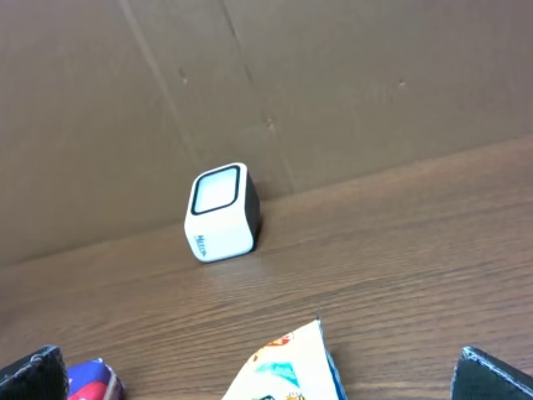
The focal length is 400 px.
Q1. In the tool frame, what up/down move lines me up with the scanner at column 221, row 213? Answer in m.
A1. down: 0.138

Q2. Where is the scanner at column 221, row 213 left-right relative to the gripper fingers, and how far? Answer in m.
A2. left: 0.049

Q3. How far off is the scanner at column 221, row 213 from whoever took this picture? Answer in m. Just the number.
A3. 0.527

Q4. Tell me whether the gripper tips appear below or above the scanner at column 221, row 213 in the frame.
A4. below

